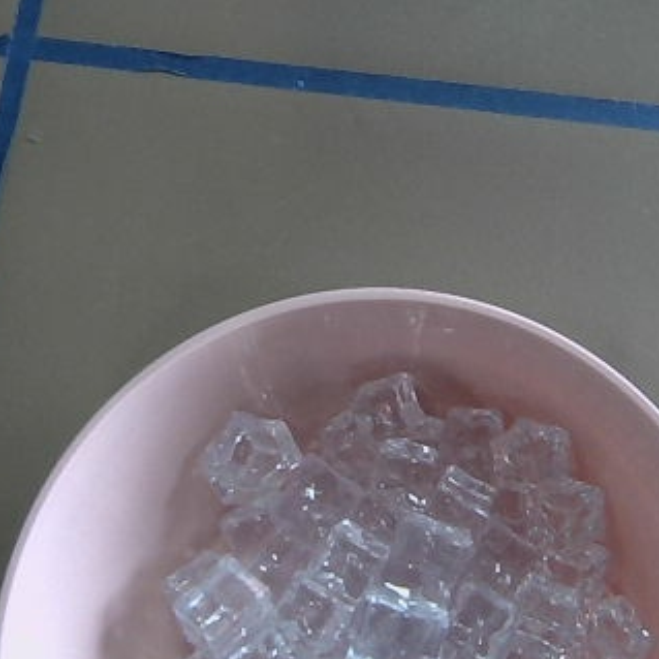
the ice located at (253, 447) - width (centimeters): 3.1
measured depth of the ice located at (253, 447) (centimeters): 31.4
